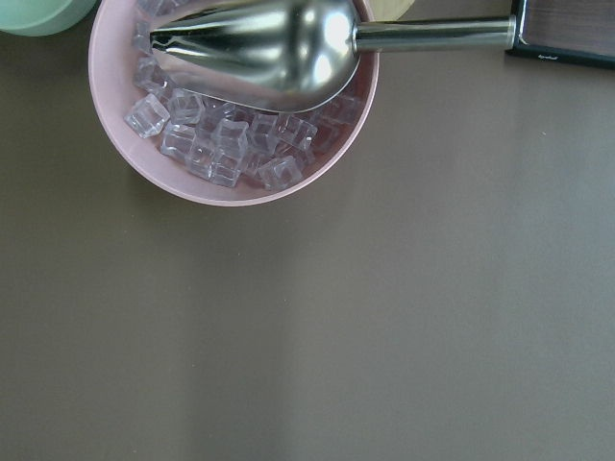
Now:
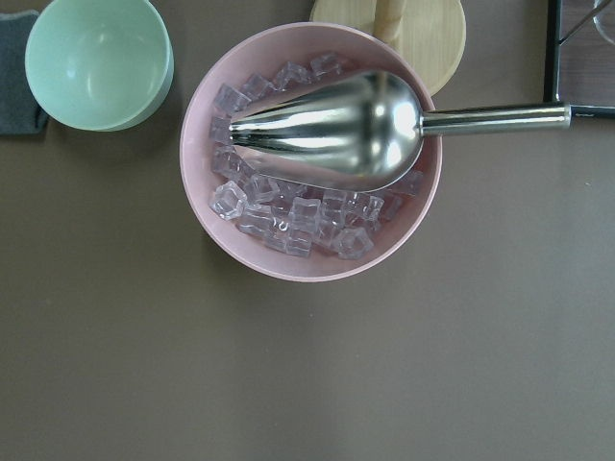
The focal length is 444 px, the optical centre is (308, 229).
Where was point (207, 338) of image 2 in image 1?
[128, 272]
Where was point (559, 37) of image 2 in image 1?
out of view
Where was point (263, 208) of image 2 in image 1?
[188, 130]
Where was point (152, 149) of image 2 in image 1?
[80, 63]
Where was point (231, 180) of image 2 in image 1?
[151, 93]
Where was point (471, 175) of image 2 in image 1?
[422, 116]
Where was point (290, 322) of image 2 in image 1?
[218, 260]
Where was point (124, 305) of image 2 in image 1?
[41, 232]
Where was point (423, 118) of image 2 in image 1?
[357, 29]
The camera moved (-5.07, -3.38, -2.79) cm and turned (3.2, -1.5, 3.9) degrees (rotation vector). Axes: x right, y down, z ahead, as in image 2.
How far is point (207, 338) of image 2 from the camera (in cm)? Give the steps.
Match in image 1: (128, 272)
Lens distortion: small
Corrected for the turn = (128, 272) rotated by (-3.2, 1.5, -3.9) degrees = (144, 308)
Shift in x = 144 - 207 = -63 px
Pixels from centre = 144 - 308 = -164 px
Depth = (focal length × move right - pixels from centre × move ahead) / shift = (444 × (-5.07) - (-164) × (-2.79)) / (-63) = (-2251.08 - 457.56) / (-63) = -2708.64 / (-63) = 43.0 cm
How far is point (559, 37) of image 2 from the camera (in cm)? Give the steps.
Match in image 1: out of view, so can't triangulate
Estimated depth ≈ 41.5 cm
